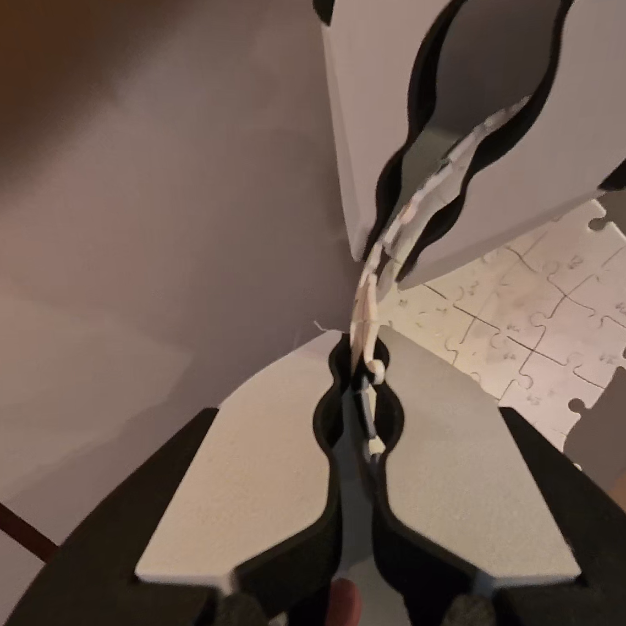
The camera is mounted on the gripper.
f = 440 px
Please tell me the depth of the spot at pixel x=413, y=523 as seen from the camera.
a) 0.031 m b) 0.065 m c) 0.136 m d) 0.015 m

b) 0.065 m

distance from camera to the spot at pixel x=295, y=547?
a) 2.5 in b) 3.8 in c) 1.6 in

a) 2.5 in

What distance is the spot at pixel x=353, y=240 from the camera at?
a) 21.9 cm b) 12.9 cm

b) 12.9 cm

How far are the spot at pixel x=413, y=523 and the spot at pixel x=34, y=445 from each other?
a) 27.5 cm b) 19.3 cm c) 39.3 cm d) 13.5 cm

d) 13.5 cm

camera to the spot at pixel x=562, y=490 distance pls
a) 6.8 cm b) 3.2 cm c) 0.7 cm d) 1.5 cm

a) 6.8 cm

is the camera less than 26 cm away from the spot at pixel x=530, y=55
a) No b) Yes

b) Yes

